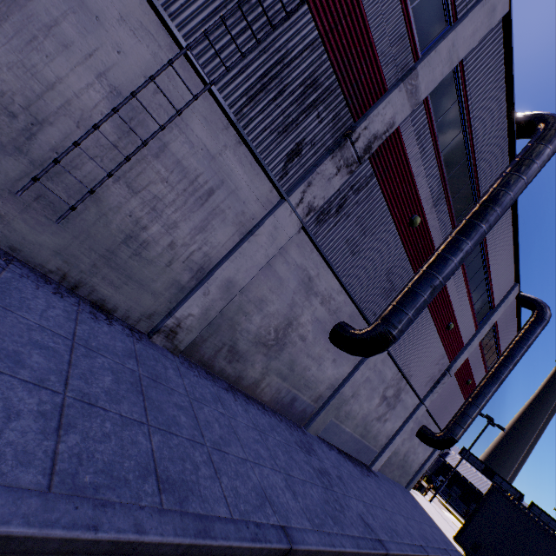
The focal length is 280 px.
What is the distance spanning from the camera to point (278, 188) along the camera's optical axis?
701 cm

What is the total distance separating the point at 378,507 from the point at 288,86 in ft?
45.9

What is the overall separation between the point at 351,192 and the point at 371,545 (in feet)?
30.8

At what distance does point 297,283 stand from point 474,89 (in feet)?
30.8

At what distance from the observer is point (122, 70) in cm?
497

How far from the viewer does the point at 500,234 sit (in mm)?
14773

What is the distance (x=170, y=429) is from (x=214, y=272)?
3.62 m

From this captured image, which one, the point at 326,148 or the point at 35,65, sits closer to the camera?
the point at 35,65

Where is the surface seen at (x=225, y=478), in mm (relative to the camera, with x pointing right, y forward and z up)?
(-852, 4504, -3244)

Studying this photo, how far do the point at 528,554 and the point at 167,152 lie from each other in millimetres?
17236

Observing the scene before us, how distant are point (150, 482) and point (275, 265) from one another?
574 centimetres

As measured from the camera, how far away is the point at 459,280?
1415 centimetres

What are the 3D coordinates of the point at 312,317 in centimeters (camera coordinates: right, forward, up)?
(119, 963, -137)

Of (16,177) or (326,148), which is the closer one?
(16,177)

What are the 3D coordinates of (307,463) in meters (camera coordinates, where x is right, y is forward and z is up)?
(0.86, 8.20, -5.47)

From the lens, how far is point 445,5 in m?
8.06

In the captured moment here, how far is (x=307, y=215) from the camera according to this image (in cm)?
780

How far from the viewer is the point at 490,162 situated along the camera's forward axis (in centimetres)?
1190

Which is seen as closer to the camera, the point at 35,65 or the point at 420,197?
the point at 35,65

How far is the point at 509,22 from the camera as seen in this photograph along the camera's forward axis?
9.24 m

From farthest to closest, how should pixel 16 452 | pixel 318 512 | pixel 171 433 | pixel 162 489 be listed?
pixel 318 512, pixel 171 433, pixel 162 489, pixel 16 452

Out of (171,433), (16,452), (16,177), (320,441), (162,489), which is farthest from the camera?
(320,441)

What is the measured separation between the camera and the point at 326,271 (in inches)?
363
